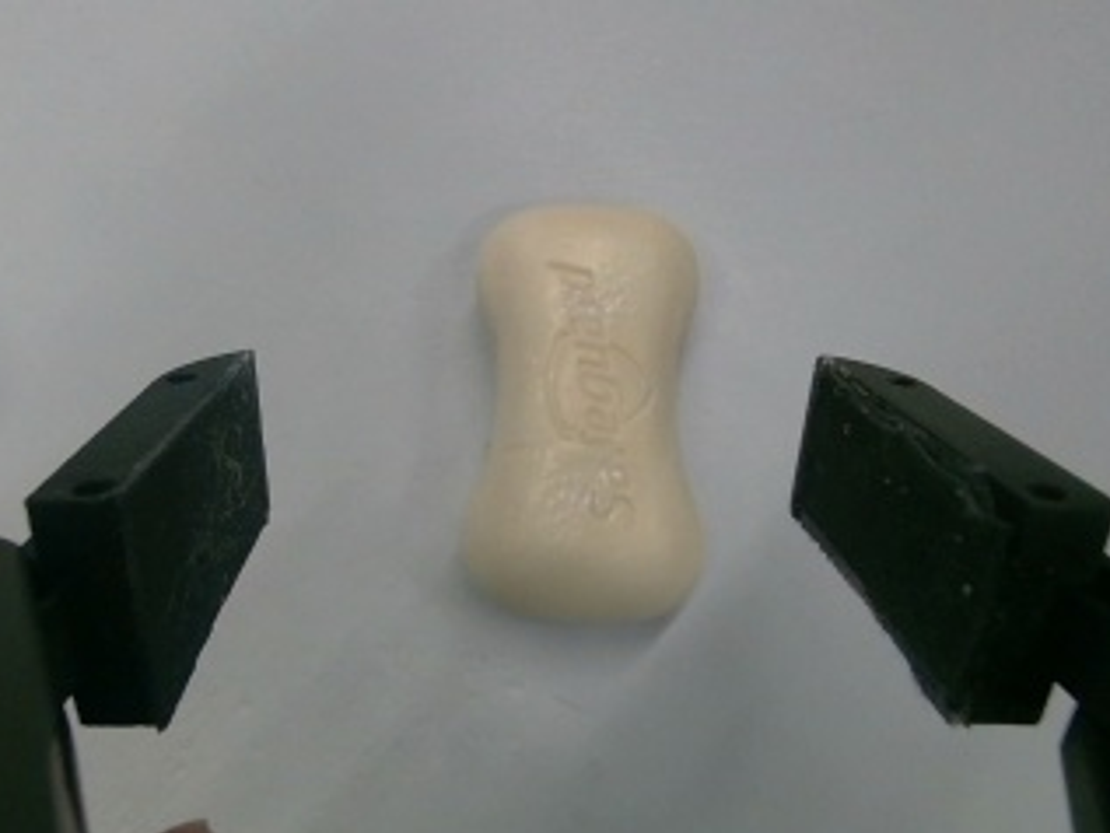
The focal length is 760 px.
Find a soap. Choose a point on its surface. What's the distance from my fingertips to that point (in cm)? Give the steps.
Where the fingertips would meet: pixel (517, 387), depth: about 10.8 cm
Soap: pixel (586, 411), depth: about 15.8 cm
Ahead = object depth - fingertip depth = 15.8 - 10.8 = 5.0 cm
Right of the fingertips: about 1.7 cm
Down from the fingertips: about 0.3 cm
Distance = sqrt(ahead^2 + right^2 + down^2) = sqrt(5.0^2 + 1.7^2 + 0.3^2) = 5.3 cm
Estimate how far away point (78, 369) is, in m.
0.195
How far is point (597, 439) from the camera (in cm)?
15.7
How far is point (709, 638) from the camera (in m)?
0.178
